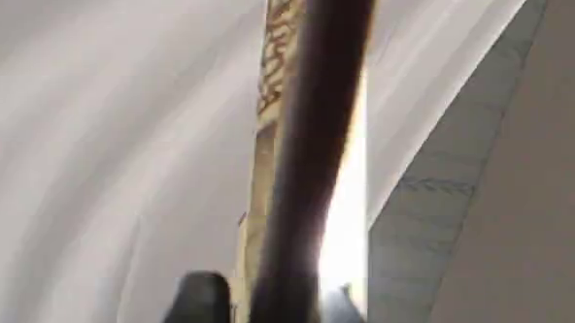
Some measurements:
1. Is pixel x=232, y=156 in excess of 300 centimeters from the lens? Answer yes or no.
No.
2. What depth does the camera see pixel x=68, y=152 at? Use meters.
Roughly 1.365 meters.
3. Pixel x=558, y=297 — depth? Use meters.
Roughly 4.125 meters.
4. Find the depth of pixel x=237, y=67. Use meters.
Roughly 1.344 meters.
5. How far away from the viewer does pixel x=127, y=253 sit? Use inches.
Roughly 58.0 inches.
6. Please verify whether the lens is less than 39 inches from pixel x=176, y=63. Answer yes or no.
No.
